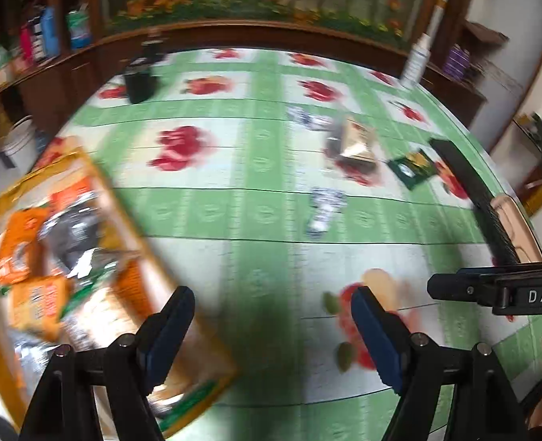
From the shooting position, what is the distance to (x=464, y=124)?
1.197 m

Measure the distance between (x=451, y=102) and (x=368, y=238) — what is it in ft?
5.015

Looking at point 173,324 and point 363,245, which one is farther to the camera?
point 363,245

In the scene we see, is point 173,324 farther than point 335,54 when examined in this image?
No

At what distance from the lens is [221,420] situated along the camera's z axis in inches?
4.94

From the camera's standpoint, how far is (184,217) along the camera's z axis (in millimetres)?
219

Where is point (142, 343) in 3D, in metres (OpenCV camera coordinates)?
(-0.045, 0.043, 0.069)

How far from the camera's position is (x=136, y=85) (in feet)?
1.029

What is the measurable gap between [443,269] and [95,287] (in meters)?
0.318

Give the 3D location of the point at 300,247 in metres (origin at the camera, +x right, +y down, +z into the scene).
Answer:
(0.026, 0.024, 0.213)

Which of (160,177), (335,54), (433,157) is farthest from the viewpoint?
(335,54)

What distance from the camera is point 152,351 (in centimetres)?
6.7

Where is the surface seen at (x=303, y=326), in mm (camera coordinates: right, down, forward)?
(24, 81, 173)

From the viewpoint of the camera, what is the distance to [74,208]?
0.158 metres

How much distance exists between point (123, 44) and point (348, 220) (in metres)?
1.424

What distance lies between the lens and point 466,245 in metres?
0.235

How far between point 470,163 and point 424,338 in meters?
0.459

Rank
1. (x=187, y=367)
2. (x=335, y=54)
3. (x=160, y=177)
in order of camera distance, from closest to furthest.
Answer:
(x=187, y=367) < (x=160, y=177) < (x=335, y=54)

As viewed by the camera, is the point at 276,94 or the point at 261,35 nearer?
the point at 276,94

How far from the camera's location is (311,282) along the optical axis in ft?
0.642

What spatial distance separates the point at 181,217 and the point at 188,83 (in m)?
0.309

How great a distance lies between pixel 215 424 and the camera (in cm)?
12.3

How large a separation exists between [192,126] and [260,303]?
248 mm
